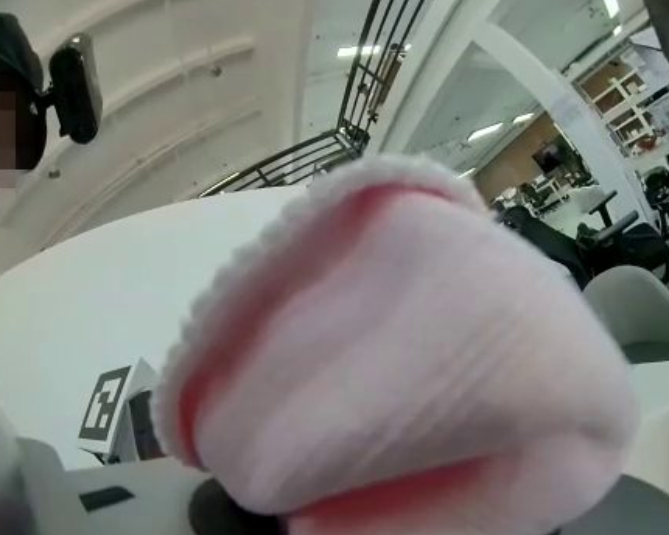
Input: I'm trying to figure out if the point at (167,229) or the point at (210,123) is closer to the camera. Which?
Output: point at (167,229)
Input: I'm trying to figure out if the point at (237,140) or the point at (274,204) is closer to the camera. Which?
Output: point at (274,204)
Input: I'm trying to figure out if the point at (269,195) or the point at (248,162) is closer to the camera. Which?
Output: point at (269,195)
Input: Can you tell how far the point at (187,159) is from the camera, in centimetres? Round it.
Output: 504
